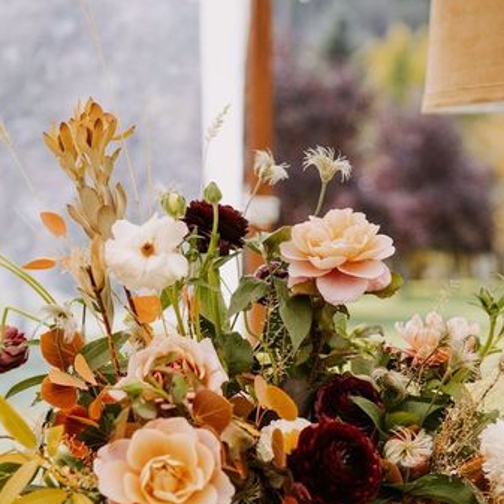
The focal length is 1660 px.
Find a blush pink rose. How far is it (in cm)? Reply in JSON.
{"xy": [163, 480], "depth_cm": 107.0}
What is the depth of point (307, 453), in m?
1.110
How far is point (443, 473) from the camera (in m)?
1.182
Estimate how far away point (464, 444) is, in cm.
119.9
